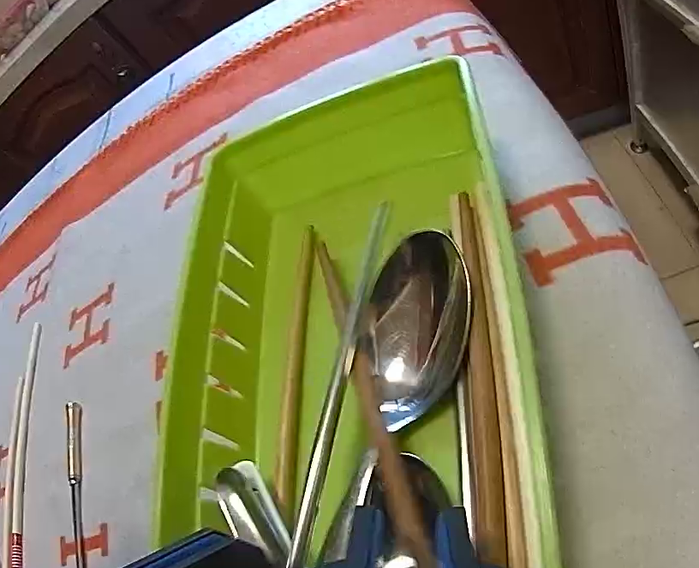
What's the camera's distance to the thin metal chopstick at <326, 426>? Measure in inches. 6.8
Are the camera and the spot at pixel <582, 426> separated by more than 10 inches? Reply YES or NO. NO
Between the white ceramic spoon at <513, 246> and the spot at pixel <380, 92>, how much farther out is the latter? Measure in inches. not in this picture
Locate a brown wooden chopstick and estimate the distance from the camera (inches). <373, 409>, 6.1 inches
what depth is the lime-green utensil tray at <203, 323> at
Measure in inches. 7.5
